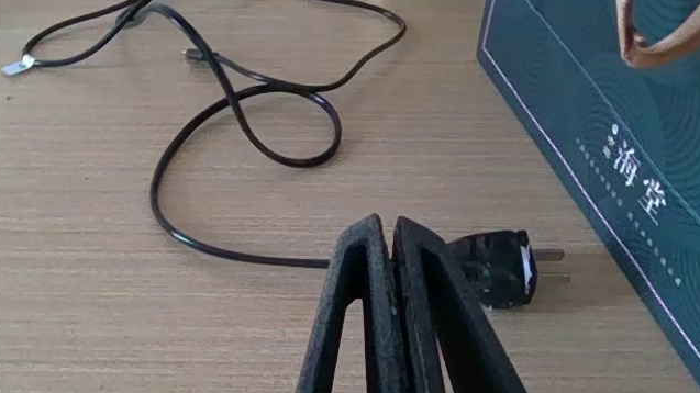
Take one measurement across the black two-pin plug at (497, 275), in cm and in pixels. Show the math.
Physical size ≈ 3.2 cm
Opposite edges: (488, 232), (505, 309)
Size in pixels = √((505 - 488)² + (309 - 232)²) = 79 px
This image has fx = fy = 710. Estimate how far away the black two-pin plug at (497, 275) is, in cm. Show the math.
Distance = focal length × physical size / size in pixels = 710 × 3.2 / 79 = 28.8 cm
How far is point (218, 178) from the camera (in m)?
0.351
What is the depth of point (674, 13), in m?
0.238
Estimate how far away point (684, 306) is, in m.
0.269
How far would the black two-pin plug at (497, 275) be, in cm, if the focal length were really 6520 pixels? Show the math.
Distance = focal length × physical size / size in pixels = 6520 × 3.2 / 79 = 264.1 cm
